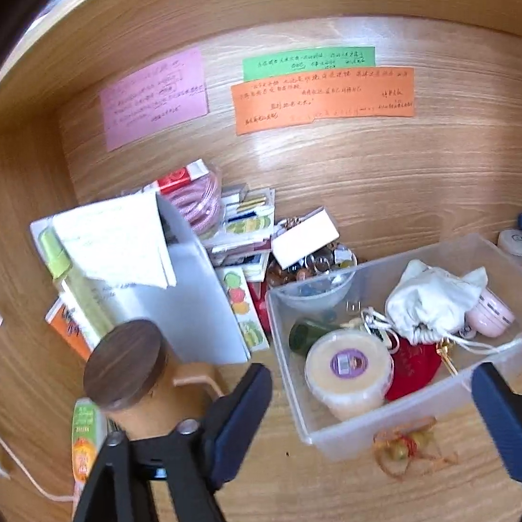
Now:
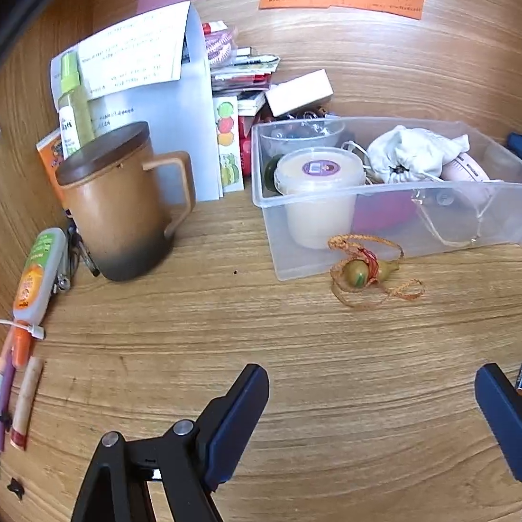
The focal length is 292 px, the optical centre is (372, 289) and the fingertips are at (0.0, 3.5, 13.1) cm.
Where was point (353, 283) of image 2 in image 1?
[396, 458]
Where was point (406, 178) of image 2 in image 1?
[430, 339]
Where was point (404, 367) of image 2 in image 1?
[446, 521]
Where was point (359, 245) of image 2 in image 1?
[397, 431]
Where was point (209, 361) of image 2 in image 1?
out of view
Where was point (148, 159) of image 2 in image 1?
[176, 372]
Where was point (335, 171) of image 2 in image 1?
[364, 367]
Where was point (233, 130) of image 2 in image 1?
[246, 299]
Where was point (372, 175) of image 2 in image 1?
[396, 332]
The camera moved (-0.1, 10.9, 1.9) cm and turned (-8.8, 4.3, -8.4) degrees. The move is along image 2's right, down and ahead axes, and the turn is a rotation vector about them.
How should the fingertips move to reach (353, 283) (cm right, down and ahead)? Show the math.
Same point in image 1: (396, 458)
Lens distortion: too large to triangulate
Depth by eye ≈ 20.8 cm
Right of the camera = (x - centre x) * depth / focal length = (353 - 372) * 20.8 / 292 = -1.4 cm
Down from the camera = (y - centre y) * depth / focal length = (283 - 289) * 20.8 / 292 = -0.4 cm
From the fingertips = (right, down, depth) - fingertips = (-1.4, -0.4, 20.8) - (0.0, 3.5, 13.1) = (-1.4, -3.9, 7.7) cm
Would closing now pinch that exact spot? no
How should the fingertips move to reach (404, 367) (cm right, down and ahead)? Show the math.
Same point in image 1: (446, 521)
Lens distortion: too large to triangulate
Depth by eye ≈ 17.6 cm
Right of the camera ≈ 2.0 cm
Down from the camera ≈ 4.9 cm
From the fingertips = (right, down, depth) - fingertips = (2.0, 4.9, 17.6) - (0.0, 3.5, 13.1) = (2.0, 1.4, 4.5) cm
Would closing now pinch that exact spot? no
